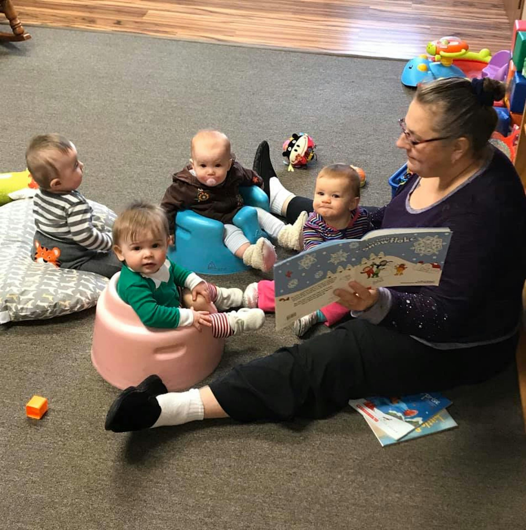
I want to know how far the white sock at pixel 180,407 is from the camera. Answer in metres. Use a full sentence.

The photo places the white sock at pixel 180,407 at a depth of 2.46 metres.

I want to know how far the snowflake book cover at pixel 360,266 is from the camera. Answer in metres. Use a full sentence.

The photo places the snowflake book cover at pixel 360,266 at a depth of 2.25 metres.

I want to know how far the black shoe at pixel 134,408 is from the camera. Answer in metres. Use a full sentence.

The photo places the black shoe at pixel 134,408 at a depth of 2.38 metres.

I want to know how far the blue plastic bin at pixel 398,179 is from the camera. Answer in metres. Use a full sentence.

The photo places the blue plastic bin at pixel 398,179 at a depth of 3.25 metres.

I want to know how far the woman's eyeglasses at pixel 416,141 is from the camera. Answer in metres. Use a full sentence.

The photo places the woman's eyeglasses at pixel 416,141 at a depth of 2.34 metres.

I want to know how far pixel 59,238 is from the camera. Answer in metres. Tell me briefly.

The photo places pixel 59,238 at a depth of 2.91 metres.

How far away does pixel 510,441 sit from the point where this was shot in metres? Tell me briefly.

The distance from the camera to pixel 510,441 is 2.50 metres.

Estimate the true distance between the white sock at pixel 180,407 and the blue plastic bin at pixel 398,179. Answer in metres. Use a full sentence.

Measured point to point, the white sock at pixel 180,407 and the blue plastic bin at pixel 398,179 are 1.18 metres apart.

